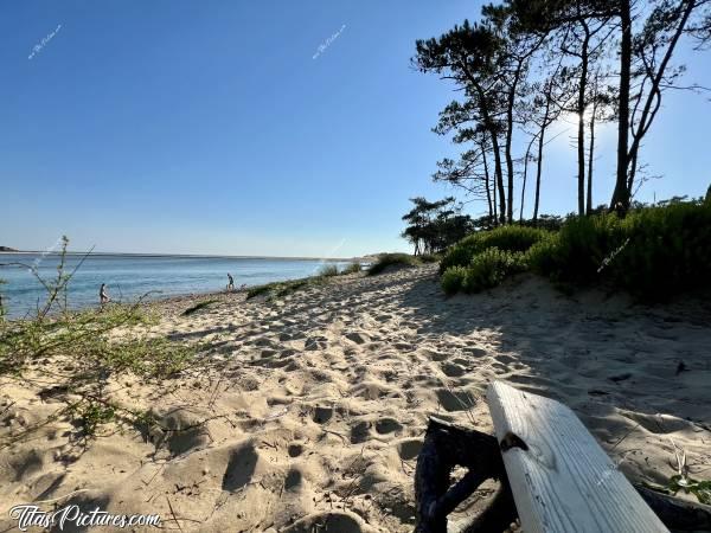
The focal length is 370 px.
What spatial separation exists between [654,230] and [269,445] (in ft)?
18.2

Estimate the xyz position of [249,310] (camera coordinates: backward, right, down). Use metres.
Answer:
(-7.87, -2.23, 0.94)

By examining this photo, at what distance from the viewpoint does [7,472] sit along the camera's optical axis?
1983 millimetres

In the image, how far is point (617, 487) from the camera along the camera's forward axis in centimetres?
85

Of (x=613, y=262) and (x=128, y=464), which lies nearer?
(x=128, y=464)

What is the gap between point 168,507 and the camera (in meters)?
1.76

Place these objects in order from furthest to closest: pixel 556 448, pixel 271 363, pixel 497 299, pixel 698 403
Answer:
pixel 497 299 > pixel 271 363 > pixel 698 403 > pixel 556 448

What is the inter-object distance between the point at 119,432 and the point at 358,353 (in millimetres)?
2400

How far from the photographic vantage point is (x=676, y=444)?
2025 mm

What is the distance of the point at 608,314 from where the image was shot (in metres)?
4.80

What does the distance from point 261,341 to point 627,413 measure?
383cm

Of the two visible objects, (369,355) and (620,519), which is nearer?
(620,519)

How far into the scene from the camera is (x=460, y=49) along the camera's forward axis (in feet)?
47.9

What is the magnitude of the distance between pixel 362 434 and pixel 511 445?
163 centimetres

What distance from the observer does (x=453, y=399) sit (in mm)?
2816

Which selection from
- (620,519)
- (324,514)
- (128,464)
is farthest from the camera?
(128,464)

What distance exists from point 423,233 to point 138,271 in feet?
119

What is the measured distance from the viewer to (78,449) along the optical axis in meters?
2.16

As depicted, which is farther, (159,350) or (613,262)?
(613,262)

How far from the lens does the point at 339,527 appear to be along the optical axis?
1.63 meters

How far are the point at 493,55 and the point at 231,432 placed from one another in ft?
54.2

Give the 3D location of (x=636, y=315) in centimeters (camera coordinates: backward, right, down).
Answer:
(-459, 346, 60)

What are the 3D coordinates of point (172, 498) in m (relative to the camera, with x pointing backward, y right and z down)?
(-1.82, -0.89, 1.13)
